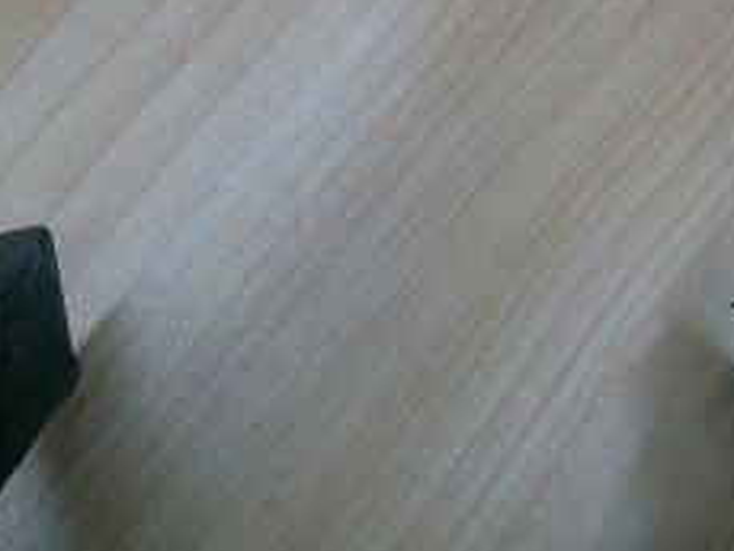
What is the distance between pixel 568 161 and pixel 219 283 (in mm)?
57

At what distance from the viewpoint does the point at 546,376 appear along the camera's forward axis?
9.6 cm

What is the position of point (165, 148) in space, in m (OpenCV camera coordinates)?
(-0.032, -0.020, 0.108)

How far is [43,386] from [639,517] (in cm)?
7.5

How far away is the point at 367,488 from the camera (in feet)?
0.296

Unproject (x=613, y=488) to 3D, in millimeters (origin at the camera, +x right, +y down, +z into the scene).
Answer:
(32, 28, 91)

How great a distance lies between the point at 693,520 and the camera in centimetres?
9.0

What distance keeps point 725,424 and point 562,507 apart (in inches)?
1.01

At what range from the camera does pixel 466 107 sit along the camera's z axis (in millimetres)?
112

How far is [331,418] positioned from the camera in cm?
9.3

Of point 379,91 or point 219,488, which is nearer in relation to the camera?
point 219,488

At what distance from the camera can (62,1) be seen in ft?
0.391

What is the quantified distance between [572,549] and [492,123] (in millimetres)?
63

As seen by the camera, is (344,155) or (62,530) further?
(344,155)

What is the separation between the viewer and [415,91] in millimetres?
113

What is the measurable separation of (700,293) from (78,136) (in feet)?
0.319

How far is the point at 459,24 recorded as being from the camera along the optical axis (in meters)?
0.118

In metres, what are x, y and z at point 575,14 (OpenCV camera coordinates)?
(0.036, -0.045, 0.120)

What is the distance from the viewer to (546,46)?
11.7 centimetres

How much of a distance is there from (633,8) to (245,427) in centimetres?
9.6
